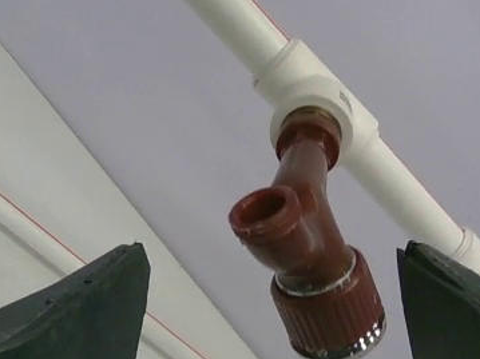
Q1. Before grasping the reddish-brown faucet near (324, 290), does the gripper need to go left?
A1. No.

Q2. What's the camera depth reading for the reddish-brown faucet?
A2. The camera sees the reddish-brown faucet at a depth of 16.9 cm.

